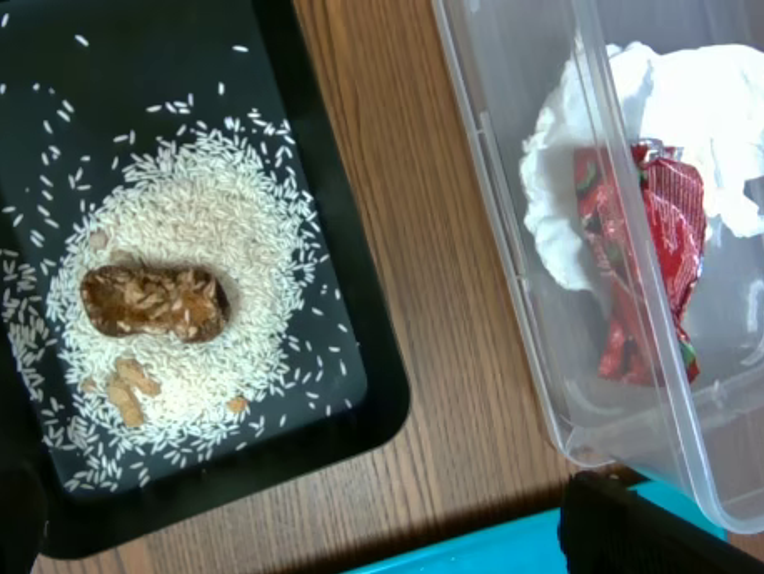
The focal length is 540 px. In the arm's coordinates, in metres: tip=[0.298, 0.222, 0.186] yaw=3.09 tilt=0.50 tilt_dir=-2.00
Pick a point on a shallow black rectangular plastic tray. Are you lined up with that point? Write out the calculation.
Shallow black rectangular plastic tray: at (94, 519)
Going straight down, the gripper lands at: (230, 368)
Error right in the picture: about -0.067 m
Error up in the picture: about -0.074 m
Picture right, in the arm's axes = (cos(yaw), sin(yaw)) = (cos(3.09), sin(3.09)) = (-0.999, 0.052)
Picture up, in the arm's axes = (-sin(yaw), cos(yaw)) = (-0.052, -0.999)
Move = error right * picture right + error up * picture up = -0.067 * (-0.999, 0.052) + (-0.074) * (-0.052, -0.999) = (0.071, 0.070) m
New position = tip + move = (0.298, 0.222) + (0.071, 0.070) = (0.369, 0.292) m
Length of the move = sqrt(0.071^2 + 0.070^2) = 0.100 m
Lined up (within 0.02 m)? 0.100 >= 0.02, so no
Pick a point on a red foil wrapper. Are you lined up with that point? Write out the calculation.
Red foil wrapper: at (673, 186)
Going straight down, the gripper lands at: (230, 368)
Error right in the picture: about 0.208 m
Error up in the picture: about 0.093 m
Picture right, in the arm's axes = (cos(yaw), sin(yaw)) = (cos(3.09), sin(3.09)) = (-0.999, 0.052)
Picture up, in the arm's axes = (-sin(yaw), cos(yaw)) = (-0.052, -0.999)
Move = error right * picture right + error up * picture up = 0.208 * (-0.999, 0.052) + 0.093 * (-0.052, -0.999) = (-0.213, -0.082) m
New position = tip + move = (0.298, 0.222) + (-0.213, -0.082) = (0.085, 0.140) m
Length of the move = sqrt((-0.213)^2 + (-0.082)^2) = 0.228 m
Lined up (within 0.02 m)? 0.228 >= 0.02, so no
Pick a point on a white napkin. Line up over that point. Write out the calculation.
White napkin: at (713, 99)
Going straight down, the gripper lands at: (230, 368)
Error right in the picture: about 0.260 m
Error up in the picture: about 0.149 m
Picture right, in the arm's axes = (cos(yaw), sin(yaw)) = (cos(3.09), sin(3.09)) = (-0.999, 0.052)
Picture up, in the arm's axes = (-sin(yaw), cos(yaw)) = (-0.052, -0.999)
Move = error right * picture right + error up * picture up = 0.260 * (-0.999, 0.052) + 0.149 * (-0.052, -0.999) = (-0.267, -0.135) m
New position = tip + move = (0.298, 0.222) + (-0.267, -0.135) = (0.031, 0.087) m
Length of the move = sqrt((-0.267)^2 + (-0.135)^2) = 0.299 m
Lined up before the move (within 0.02 m)? 0.299 >= 0.02, so no
